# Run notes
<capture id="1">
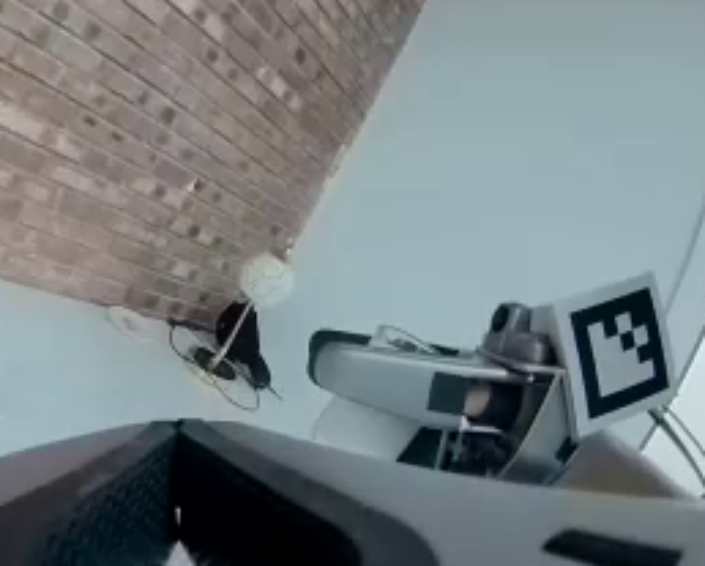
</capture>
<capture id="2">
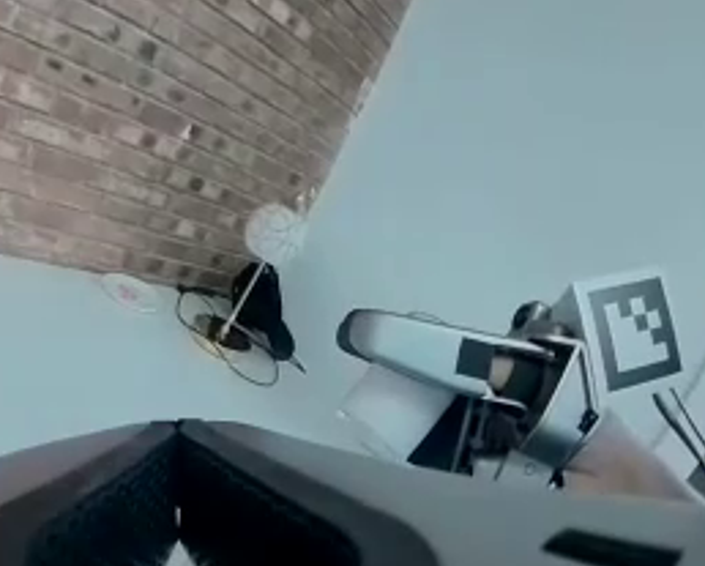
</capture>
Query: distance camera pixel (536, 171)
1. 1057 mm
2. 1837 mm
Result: 1
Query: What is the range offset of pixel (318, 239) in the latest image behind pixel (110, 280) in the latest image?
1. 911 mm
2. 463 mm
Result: 2
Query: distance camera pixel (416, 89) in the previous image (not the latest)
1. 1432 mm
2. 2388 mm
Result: 1
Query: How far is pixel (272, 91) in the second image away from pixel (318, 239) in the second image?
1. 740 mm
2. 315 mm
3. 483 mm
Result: 3
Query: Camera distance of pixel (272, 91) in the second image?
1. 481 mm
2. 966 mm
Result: 2
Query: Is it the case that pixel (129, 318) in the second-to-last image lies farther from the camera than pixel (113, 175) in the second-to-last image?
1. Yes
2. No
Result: 1
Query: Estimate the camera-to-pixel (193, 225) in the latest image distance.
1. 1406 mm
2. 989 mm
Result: 2
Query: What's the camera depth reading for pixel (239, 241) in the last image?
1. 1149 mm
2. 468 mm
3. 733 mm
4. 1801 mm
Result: 1
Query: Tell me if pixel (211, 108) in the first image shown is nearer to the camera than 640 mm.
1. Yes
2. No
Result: 2
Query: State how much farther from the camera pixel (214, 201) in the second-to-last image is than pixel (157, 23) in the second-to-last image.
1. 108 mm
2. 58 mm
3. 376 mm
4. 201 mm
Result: 3
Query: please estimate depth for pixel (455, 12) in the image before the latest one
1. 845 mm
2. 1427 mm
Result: 2
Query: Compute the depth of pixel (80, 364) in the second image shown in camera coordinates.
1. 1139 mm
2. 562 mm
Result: 2
